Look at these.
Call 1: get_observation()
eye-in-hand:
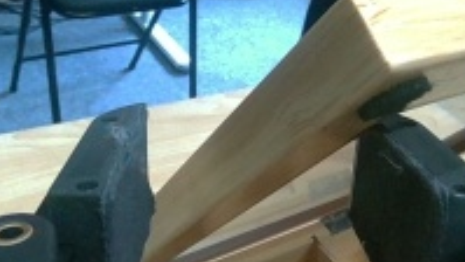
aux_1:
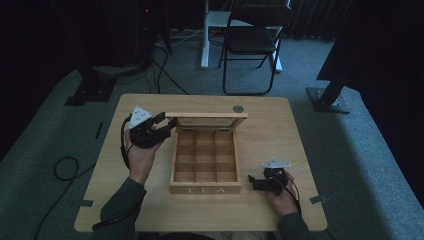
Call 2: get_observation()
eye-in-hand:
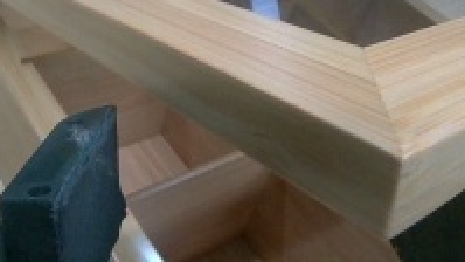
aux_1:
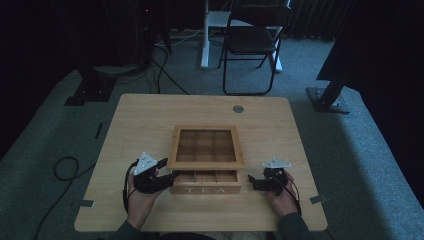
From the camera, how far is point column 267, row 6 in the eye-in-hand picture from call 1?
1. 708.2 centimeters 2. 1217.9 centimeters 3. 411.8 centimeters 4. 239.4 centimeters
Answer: 4
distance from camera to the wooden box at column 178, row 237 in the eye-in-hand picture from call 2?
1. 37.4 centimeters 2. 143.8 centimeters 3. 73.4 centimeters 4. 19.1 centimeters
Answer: 4
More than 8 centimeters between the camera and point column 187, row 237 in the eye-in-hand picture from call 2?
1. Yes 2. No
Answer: 1
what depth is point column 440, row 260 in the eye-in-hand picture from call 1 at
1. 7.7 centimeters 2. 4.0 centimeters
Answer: 1
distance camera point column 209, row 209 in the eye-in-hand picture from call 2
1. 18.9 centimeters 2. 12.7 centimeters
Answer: 1
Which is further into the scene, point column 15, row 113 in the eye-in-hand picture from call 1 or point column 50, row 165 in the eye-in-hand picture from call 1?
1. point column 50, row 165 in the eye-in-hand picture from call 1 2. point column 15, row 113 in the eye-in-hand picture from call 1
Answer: 2
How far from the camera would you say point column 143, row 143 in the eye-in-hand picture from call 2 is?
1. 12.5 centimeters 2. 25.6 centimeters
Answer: 2
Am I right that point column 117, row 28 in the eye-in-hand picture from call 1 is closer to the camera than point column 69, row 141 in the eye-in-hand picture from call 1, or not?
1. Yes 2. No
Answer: 2
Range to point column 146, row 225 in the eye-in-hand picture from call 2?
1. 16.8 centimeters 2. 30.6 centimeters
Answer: 1
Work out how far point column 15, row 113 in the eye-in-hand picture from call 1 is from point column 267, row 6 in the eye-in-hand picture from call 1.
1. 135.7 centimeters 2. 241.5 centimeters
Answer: 1
